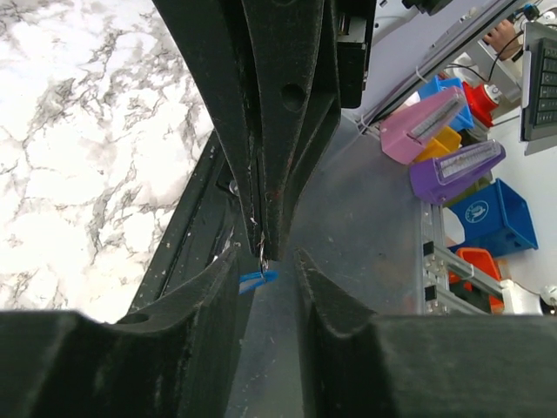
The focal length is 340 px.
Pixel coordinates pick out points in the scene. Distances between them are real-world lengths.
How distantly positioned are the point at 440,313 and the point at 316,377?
725mm

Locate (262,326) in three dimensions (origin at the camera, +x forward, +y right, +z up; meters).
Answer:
(0.489, -0.026, -0.163)

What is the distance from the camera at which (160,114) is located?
1.783ft

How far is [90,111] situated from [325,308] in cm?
51.4

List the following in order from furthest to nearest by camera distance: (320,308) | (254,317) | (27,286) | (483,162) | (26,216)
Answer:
(483,162)
(254,317)
(26,216)
(27,286)
(320,308)

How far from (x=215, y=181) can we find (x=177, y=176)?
6.3 centimetres

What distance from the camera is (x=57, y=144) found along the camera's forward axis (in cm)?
43.7

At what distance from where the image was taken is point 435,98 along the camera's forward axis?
0.775 meters

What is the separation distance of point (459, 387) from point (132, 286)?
444 millimetres

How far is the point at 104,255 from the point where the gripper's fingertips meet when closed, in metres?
0.341

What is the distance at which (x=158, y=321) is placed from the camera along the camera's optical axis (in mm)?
73

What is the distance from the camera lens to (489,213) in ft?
6.736

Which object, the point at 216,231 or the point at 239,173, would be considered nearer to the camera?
the point at 239,173

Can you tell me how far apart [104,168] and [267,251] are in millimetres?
392

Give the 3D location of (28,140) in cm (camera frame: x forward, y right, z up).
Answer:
(42.0, -31.5, 9.0)

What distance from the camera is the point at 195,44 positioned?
0.101 meters

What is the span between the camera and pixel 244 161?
0.131 m

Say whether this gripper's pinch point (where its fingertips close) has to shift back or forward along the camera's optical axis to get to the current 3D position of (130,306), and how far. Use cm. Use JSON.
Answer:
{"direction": "forward", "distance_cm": 25.9}

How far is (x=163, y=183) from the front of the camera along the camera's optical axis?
0.498 meters

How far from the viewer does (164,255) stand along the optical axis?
45.8cm

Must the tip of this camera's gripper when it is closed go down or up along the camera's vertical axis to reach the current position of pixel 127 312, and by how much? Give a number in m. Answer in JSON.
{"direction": "down", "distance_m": 0.099}

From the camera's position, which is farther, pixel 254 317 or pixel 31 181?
pixel 254 317

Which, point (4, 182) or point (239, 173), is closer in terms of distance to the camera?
point (239, 173)

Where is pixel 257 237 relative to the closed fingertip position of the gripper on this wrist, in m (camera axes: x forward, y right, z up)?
(0.001, -0.004, 0.008)

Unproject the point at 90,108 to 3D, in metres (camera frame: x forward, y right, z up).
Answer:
(0.482, -0.272, 0.149)

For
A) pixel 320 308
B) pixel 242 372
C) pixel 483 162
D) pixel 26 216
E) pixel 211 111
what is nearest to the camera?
pixel 320 308

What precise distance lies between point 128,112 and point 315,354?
0.528 m
